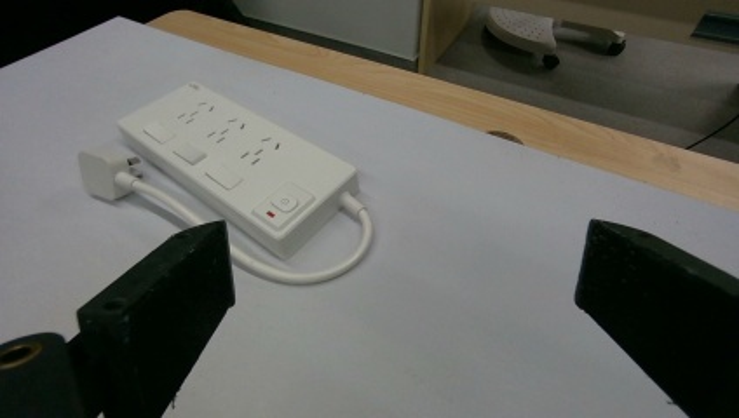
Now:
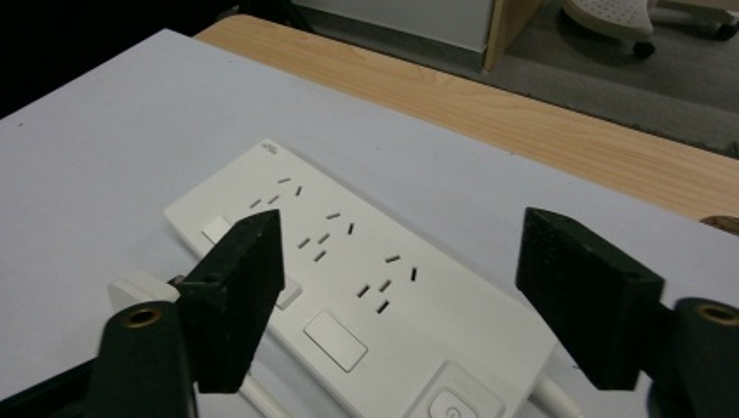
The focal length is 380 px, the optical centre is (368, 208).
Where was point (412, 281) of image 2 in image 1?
[275, 149]
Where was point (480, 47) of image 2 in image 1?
[412, 56]
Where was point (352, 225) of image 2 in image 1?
[244, 124]
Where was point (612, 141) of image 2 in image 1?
[441, 92]
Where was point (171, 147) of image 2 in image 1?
[123, 94]
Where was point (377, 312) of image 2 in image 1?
[252, 164]
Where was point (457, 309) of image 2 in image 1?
[299, 160]
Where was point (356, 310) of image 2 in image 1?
[239, 163]
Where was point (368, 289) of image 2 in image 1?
[248, 154]
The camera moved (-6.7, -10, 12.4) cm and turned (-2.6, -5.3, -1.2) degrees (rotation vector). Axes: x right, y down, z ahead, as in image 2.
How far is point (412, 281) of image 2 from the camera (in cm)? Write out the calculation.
In image 1: (275, 149)
Lens distortion: small
With the camera's turn undone = (275, 149) rotated by (2.6, 5.3, 1.2) degrees = (312, 131)
Shift in y = 131 - 281 = -150 px
Pixels from centre = 131 - 208 = -77 px
Depth = (focal length × move down - pixels from centre × move ahead) / shift = (380 × (-10) - (-77) × 12.4) / (-150) = (-3800 - (-954.8)) / (-150) = -2845.2 / (-150) = 19.0 cm
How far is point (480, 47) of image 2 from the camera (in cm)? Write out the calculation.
In image 1: (412, 56)
Lens distortion: small
With the camera's turn undone = (412, 56) rotated by (2.6, 5.3, 1.2) degrees = (453, 34)
Shift in x = 453 - 480 = -27 px
Pixels from centre = 453 - 368 = 85 px
Depth = (focal length × move right - pixels from centre × move ahead) / shift = (380 × (-6.7) - 85 × 12.4) / (-27) = (-2546 - 1054) / (-27) = -3600 / (-27) = 133.3 cm
